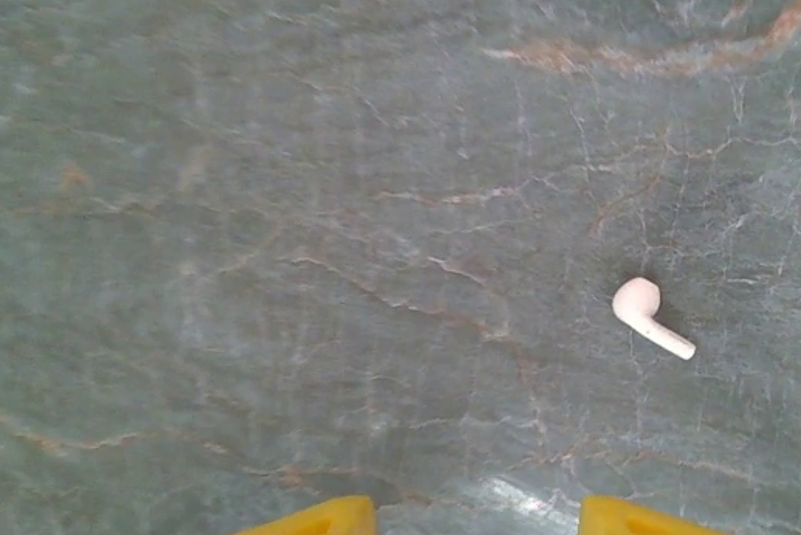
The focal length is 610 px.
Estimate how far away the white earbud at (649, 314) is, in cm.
20.5
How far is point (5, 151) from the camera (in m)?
0.308
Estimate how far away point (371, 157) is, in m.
0.239
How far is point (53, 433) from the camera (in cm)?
32.8
